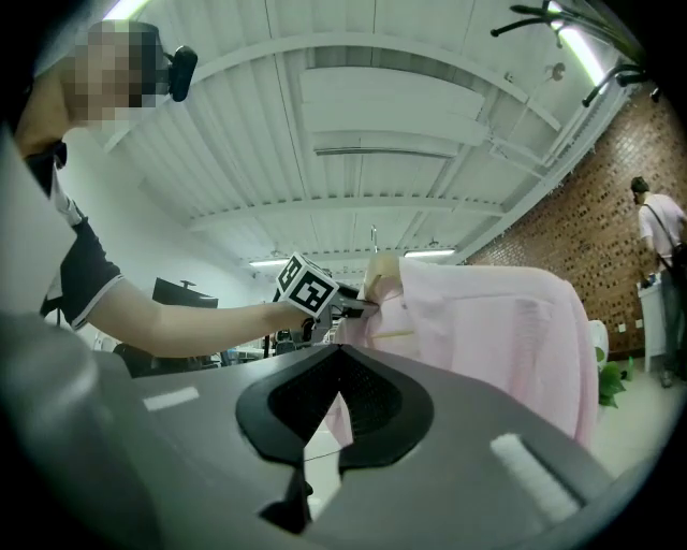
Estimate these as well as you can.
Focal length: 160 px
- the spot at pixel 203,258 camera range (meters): 2.647
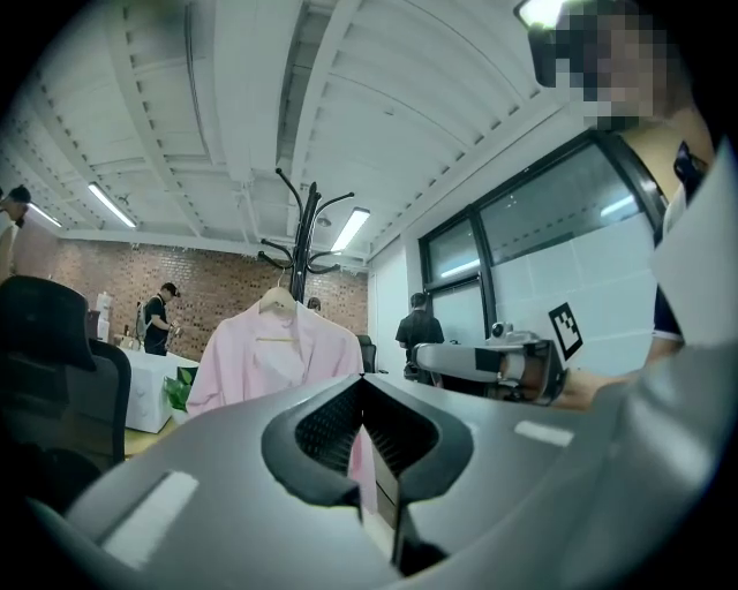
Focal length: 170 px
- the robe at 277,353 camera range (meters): 0.389
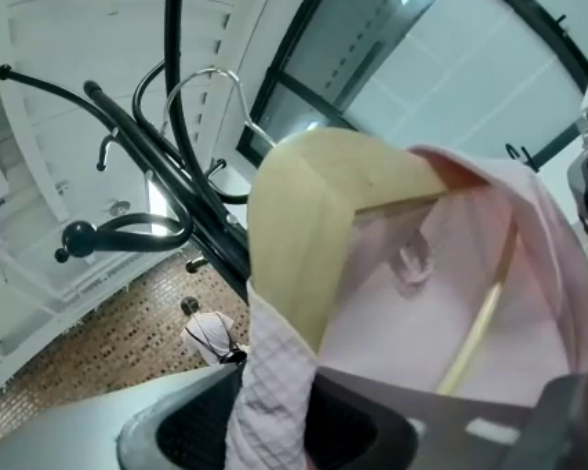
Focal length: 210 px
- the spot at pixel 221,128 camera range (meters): 2.062
